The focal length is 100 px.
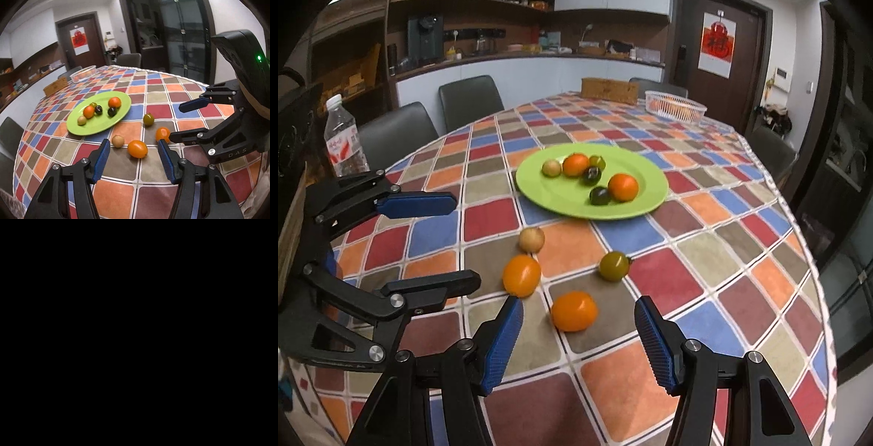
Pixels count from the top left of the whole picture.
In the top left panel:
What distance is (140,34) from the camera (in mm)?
2178

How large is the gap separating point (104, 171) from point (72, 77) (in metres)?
0.858

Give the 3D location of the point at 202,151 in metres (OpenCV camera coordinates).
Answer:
(0.131, 0.071, 0.158)

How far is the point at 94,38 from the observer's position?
183.8 centimetres

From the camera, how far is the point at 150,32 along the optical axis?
227.3 cm

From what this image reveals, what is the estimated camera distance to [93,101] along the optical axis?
37.2cm

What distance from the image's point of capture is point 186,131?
116 millimetres

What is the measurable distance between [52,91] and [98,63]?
1.810 m

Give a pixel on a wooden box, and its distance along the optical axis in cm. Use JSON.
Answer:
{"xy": [56, 86], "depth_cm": 72.8}

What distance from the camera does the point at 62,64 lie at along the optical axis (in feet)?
5.016

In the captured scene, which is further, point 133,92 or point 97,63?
point 97,63

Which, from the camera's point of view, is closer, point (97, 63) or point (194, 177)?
point (194, 177)

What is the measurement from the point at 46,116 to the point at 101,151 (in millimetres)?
516

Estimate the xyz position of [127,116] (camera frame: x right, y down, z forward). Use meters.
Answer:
(-0.017, 0.006, 0.283)

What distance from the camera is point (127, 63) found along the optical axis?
79.4cm

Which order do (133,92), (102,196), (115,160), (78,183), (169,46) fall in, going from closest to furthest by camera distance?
(78,183) → (102,196) → (115,160) → (133,92) → (169,46)

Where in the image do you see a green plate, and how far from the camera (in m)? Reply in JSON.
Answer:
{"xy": [101, 124], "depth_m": 0.259}

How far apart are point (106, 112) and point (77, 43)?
240.6 centimetres

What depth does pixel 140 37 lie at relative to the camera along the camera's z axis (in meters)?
1.790
